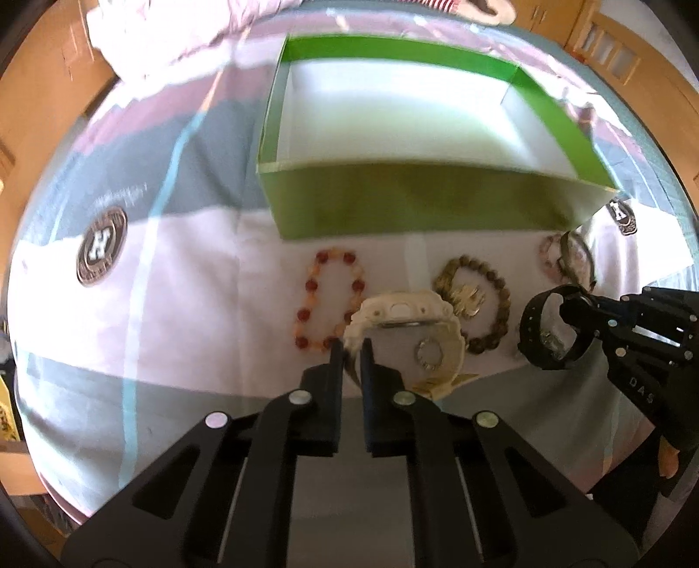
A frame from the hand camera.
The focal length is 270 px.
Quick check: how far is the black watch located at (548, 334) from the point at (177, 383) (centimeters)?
about 23.9 centimeters
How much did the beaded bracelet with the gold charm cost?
The photo can't show what the bracelet cost.
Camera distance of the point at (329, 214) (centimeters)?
about 15.4 centimeters
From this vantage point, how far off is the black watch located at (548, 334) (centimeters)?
about 13.0 centimeters
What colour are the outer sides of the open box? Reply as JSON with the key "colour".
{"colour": "green"}
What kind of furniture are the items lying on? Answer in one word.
Bed
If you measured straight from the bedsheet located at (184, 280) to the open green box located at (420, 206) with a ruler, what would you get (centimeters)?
about 16.6 centimeters
